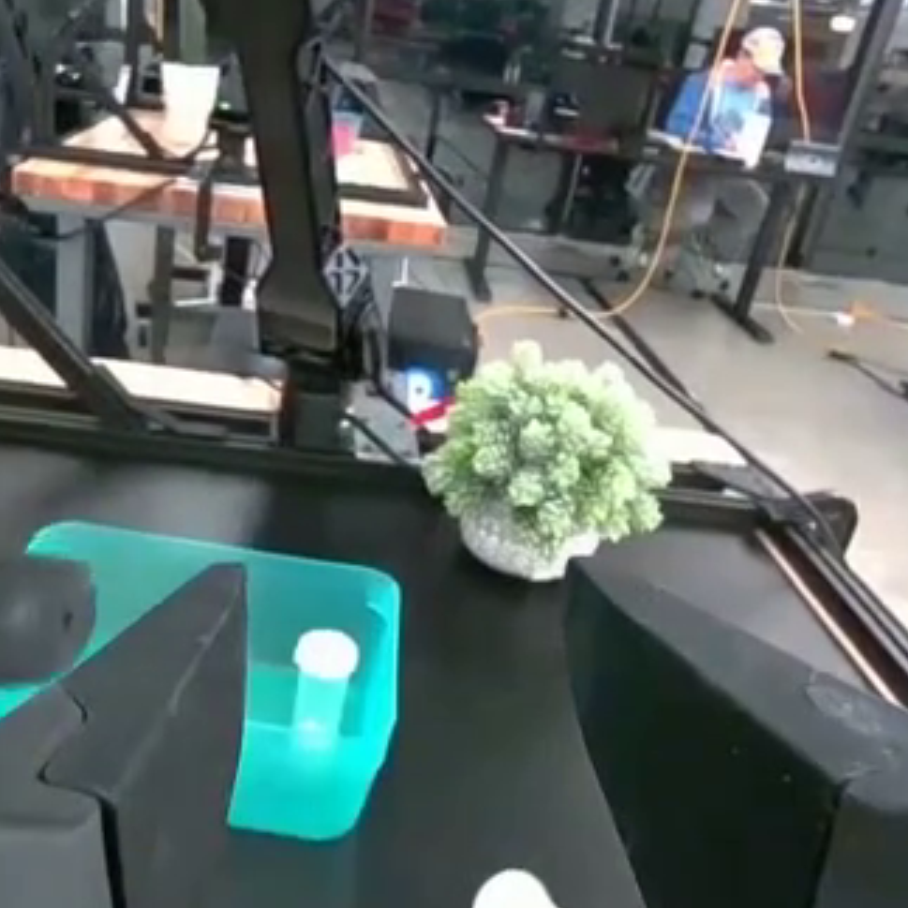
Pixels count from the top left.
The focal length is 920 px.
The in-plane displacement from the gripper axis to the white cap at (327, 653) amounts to 1.6 centimeters to the left and 17.1 centimeters down.
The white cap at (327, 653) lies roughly 30.8 centimeters from the fingertips.
